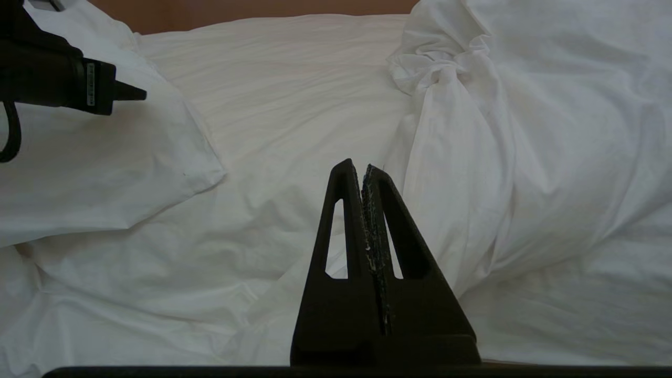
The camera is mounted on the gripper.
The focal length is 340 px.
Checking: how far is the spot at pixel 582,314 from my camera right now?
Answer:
I'd estimate 41.6 centimeters.
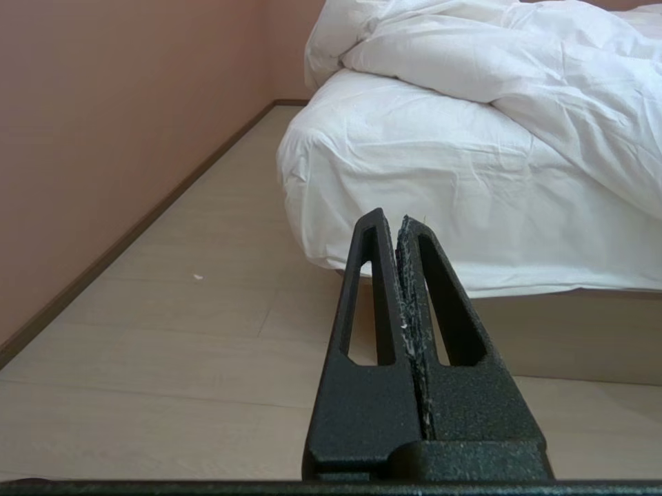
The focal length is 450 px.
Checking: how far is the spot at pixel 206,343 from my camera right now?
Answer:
I'd estimate 110.1 centimeters.
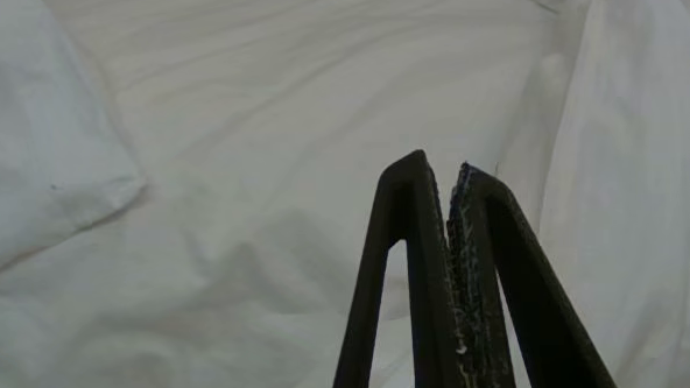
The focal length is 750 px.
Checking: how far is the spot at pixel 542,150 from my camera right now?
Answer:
I'd estimate 33.8 centimeters.
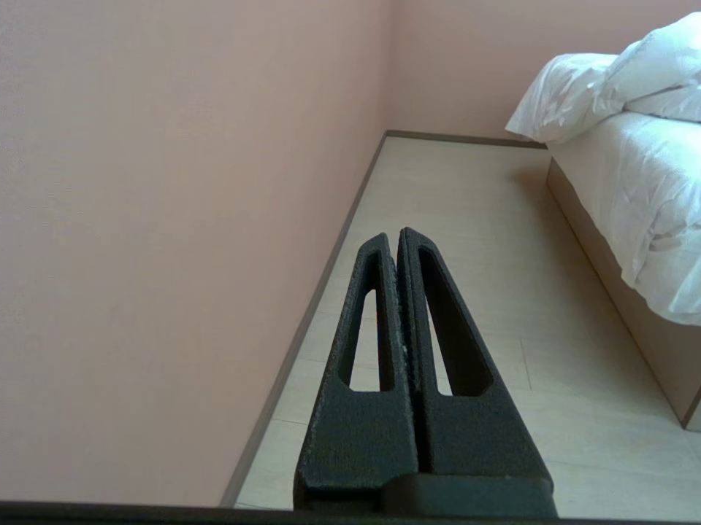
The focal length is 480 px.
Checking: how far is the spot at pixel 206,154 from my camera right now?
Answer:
I'd estimate 58.3 centimeters.
